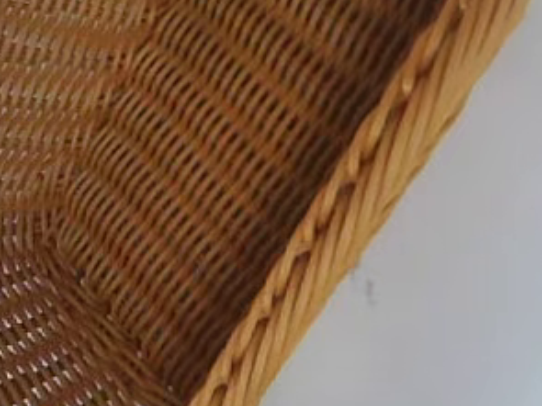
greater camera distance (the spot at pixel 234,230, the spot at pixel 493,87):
The spot at pixel 234,230.
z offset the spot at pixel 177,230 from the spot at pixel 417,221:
6.4 centimetres.
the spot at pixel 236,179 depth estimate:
34.6 centimetres.
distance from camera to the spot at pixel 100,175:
38.7 centimetres.
